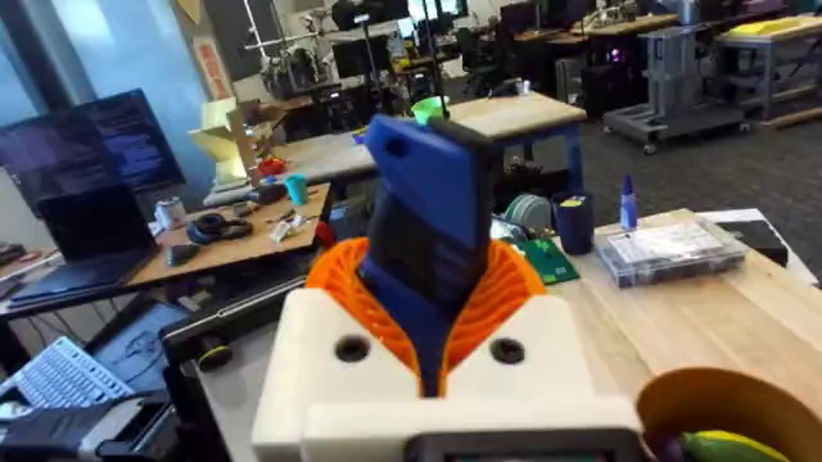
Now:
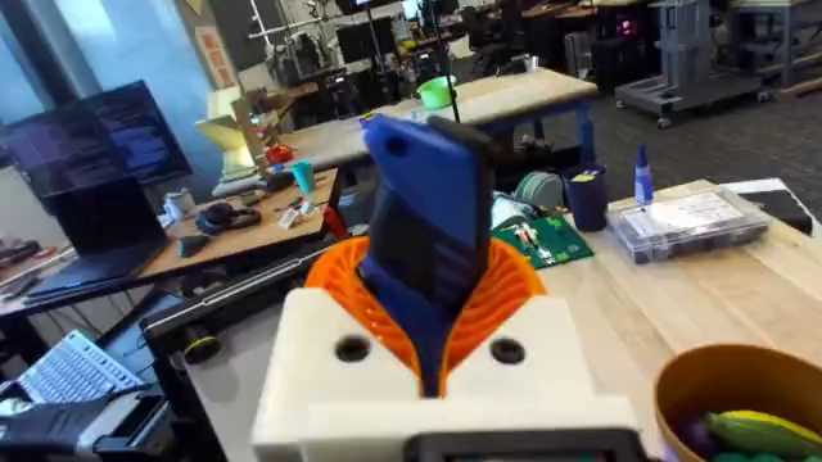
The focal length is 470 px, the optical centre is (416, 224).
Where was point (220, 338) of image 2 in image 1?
[231, 347]
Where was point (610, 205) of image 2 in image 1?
[596, 231]
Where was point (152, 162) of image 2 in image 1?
[145, 170]
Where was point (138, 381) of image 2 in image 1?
[127, 389]
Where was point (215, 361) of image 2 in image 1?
[225, 369]
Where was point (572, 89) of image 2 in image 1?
[561, 113]
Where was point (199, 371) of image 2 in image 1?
[210, 379]
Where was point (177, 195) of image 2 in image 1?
[169, 203]
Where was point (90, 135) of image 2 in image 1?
[84, 141]
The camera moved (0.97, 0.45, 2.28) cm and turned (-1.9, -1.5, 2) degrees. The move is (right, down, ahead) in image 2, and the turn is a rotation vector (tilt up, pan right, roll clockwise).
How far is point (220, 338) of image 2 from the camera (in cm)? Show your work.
Same point in image 1: (231, 347)
Lens distortion: small
Without the rotation = (231, 347) rotated by (1.9, 1.5, -2) degrees = (251, 335)
Parallax in x = 251 - 220 = 31 px
Pixels from centre = 251 - 416 = -165 px
Depth = (focal length * move right - pixels from centre * move ahead) / parallax = (470 * 0.97 - (-165) * 2.28) / 31 = (455.9 - (-376.2)) / 31 = 832.1 / 31 = 26.8 cm
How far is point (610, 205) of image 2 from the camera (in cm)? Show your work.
Same point in image 1: (596, 231)
Lens distortion: small
Without the rotation = (596, 231) rotated by (1.9, 1.5, -2) degrees = (610, 209)
Parallax in y = 209 - 205 = 4 px, too small to triangulate
Depth ~ 83.8 cm
